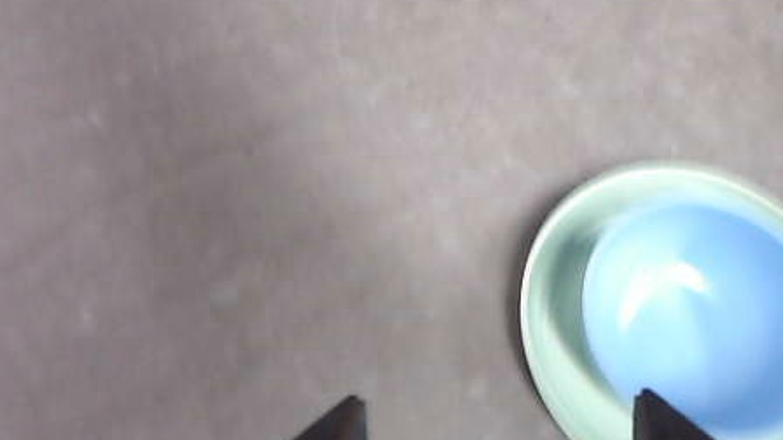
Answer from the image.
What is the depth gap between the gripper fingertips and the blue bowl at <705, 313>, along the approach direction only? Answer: Around 12.5 in to go.
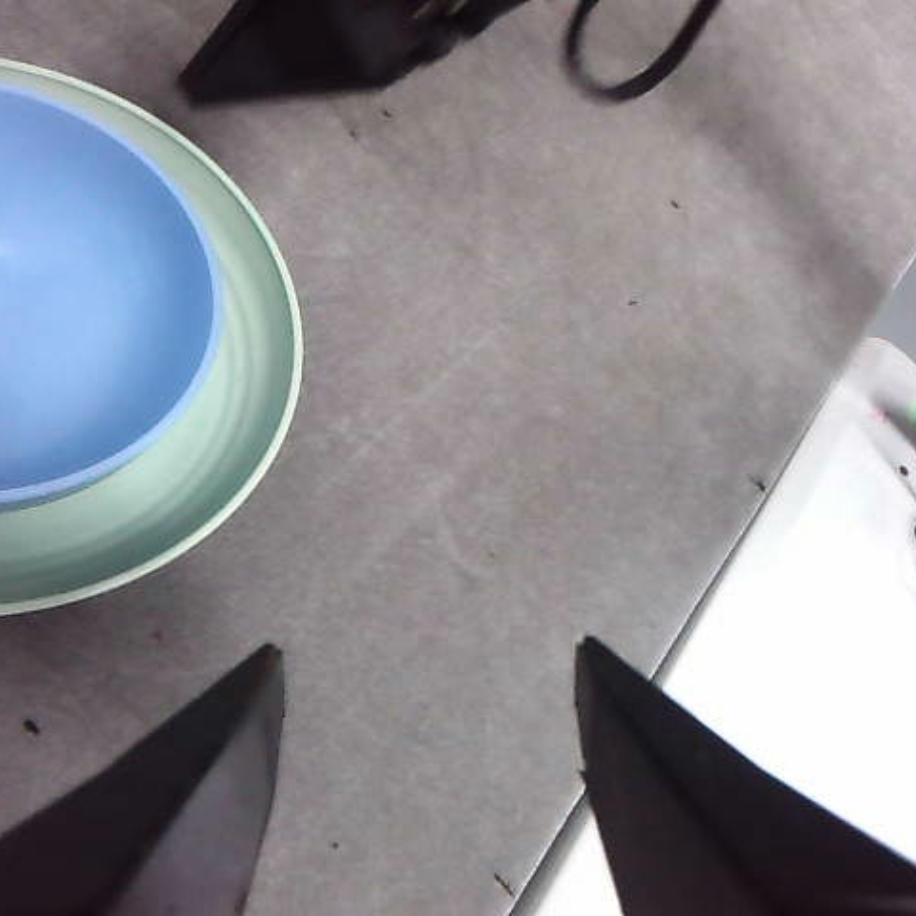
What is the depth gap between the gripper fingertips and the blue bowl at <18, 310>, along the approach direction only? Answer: Around 6.9 in to go.
